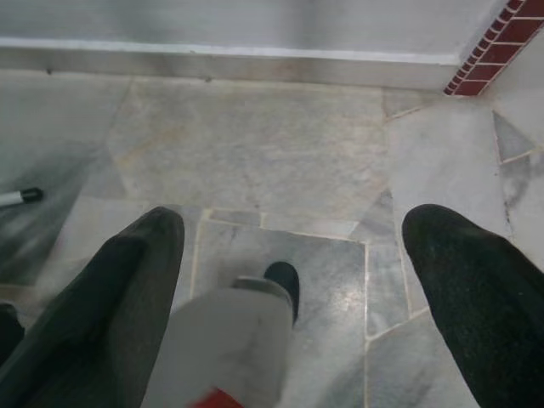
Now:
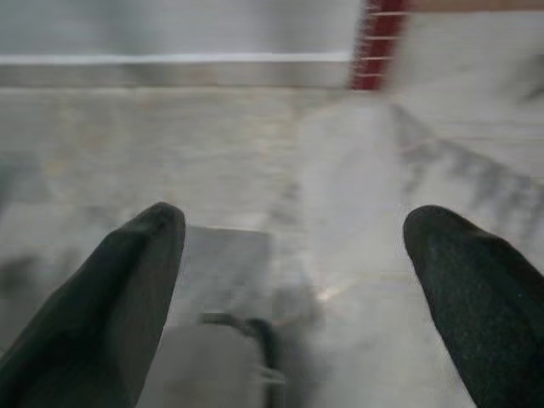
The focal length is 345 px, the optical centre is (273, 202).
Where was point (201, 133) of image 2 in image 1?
[283, 132]
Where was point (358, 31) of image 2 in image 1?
[481, 35]
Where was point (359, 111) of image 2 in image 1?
[455, 118]
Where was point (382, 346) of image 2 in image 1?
hidden
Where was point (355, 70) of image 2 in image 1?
[460, 75]
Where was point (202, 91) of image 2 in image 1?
[284, 86]
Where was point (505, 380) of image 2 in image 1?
on the gripper
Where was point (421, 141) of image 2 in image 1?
[522, 153]
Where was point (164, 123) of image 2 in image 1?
[243, 119]
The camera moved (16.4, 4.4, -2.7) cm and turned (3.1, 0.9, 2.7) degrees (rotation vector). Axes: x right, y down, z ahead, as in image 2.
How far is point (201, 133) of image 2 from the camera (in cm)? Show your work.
In image 1: (283, 132)
Lens distortion: small
With the camera's turn undone = (283, 132) rotated by (-3.1, -0.9, -2.7) degrees = (275, 151)
Parallax in x = 275 - 201 = 74 px
Pixels from centre = 275 - 273 = 2 px
Depth = (focal length * move right - pixels from centre * move ahead) / parallax = (345 * 16.4 - 2 * (-2.7)) / 74 = (5658 - (-5.4)) / 74 = 5663.4 / 74 = 76.5 cm
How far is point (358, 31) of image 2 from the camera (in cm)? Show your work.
In image 1: (481, 35)
Lens distortion: small
With the camera's turn undone = (481, 35) rotated by (-3.1, -0.9, -2.7) degrees = (461, 50)
Parallax in x = 461 - 358 = 103 px
Pixels from centre = 461 - 273 = 188 px
Depth = (focal length * move right - pixels from centre * move ahead) / parallax = (345 * 16.4 - 188 * (-2.7)) / 103 = (5658 - (-507.6)) / 103 = 6165.6 / 103 = 59.9 cm
